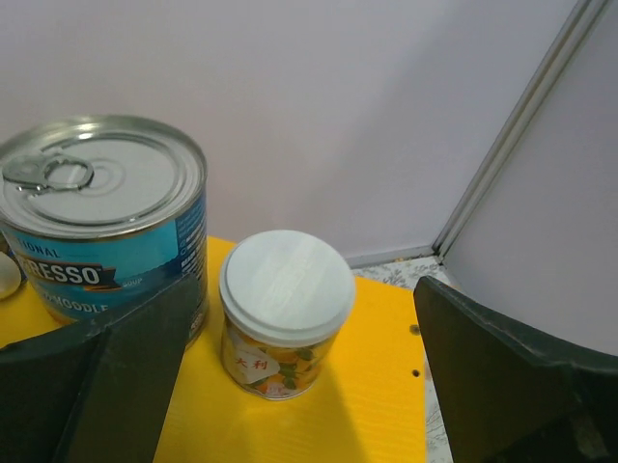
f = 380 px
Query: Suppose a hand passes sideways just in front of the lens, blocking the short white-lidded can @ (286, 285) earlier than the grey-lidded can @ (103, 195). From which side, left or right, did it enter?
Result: right
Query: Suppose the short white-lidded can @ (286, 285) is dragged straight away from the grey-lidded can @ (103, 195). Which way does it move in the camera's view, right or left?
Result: right
